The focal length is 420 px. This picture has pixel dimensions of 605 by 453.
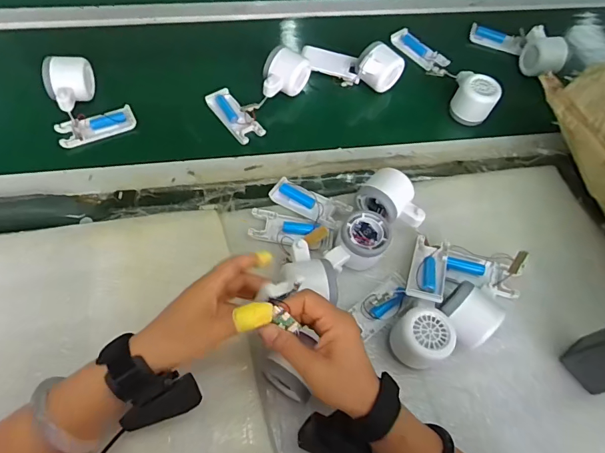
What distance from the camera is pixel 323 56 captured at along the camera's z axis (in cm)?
68.3

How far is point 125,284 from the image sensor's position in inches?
18.09

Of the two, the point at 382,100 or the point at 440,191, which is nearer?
the point at 440,191

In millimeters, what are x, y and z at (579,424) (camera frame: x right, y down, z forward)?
(312, 226, 486)

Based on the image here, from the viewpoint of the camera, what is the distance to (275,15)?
0.725m

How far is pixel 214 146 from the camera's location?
1.953 ft

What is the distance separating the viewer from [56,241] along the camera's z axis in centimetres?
48.2

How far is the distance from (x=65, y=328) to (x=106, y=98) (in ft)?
1.117

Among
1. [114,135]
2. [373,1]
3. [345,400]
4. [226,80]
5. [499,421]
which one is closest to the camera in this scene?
[345,400]

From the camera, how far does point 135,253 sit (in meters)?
0.476

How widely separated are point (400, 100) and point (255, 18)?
0.283 m

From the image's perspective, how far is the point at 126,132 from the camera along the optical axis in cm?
58.3

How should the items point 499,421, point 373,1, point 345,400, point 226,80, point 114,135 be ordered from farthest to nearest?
point 373,1 > point 226,80 > point 114,135 > point 499,421 > point 345,400

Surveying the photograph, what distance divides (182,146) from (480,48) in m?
0.545

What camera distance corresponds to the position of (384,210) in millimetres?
531

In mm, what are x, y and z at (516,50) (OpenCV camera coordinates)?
(356, -294, 744)

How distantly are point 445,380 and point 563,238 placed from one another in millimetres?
268

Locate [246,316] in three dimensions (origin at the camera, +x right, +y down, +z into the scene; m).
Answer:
(-0.049, 0.078, 0.352)

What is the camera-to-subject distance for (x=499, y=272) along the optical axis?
526 mm

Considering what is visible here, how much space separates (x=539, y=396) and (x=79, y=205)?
594 millimetres

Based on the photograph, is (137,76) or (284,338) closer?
(284,338)

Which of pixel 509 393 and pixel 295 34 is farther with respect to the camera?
pixel 295 34

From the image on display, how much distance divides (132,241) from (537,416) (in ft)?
1.659
